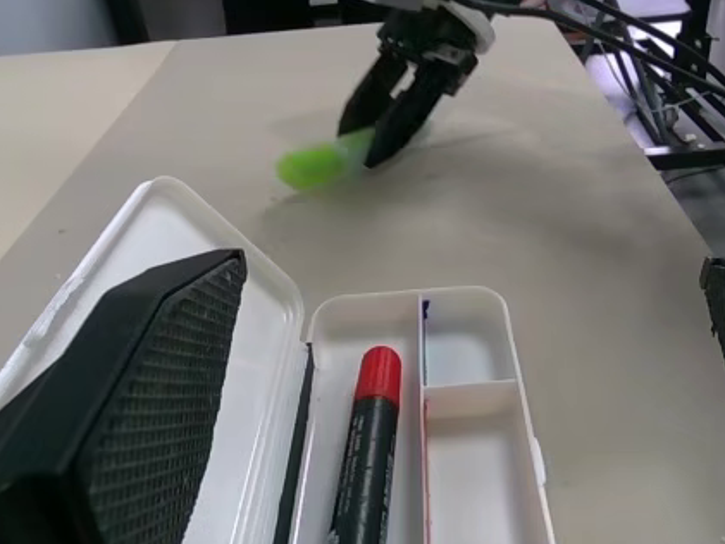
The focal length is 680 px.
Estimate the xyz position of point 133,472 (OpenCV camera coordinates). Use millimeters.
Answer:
(-22, 19, 68)

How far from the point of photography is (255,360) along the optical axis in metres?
0.287

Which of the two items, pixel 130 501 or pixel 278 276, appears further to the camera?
pixel 278 276

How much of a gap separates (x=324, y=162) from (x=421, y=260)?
0.392 ft

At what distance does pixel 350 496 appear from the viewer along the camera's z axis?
0.232 meters

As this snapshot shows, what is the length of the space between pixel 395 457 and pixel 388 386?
0.029 m

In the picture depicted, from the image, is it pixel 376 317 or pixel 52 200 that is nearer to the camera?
pixel 376 317

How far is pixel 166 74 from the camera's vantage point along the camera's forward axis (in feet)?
2.209

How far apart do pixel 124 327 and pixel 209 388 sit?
0.063 ft

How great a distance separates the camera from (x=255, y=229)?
1.332ft

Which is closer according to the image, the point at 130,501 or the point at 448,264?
the point at 130,501

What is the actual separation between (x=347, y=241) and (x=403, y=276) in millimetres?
50

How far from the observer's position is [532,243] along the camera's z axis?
0.357 metres

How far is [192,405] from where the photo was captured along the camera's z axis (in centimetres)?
8.3

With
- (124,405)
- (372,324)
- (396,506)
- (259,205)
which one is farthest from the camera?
(259,205)

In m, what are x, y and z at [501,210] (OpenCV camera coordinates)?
(0.082, -0.036, 0.389)

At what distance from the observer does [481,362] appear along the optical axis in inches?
11.36

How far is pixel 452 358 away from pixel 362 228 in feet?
0.408

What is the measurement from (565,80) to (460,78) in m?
0.157

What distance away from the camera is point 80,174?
0.502 meters

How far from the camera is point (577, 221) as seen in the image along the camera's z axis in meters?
0.370

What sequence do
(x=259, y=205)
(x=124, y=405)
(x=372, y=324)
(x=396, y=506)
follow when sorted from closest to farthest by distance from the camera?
(x=124, y=405) → (x=396, y=506) → (x=372, y=324) → (x=259, y=205)

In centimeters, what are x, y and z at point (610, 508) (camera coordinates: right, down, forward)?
(8.3, 8.0, 22.4)
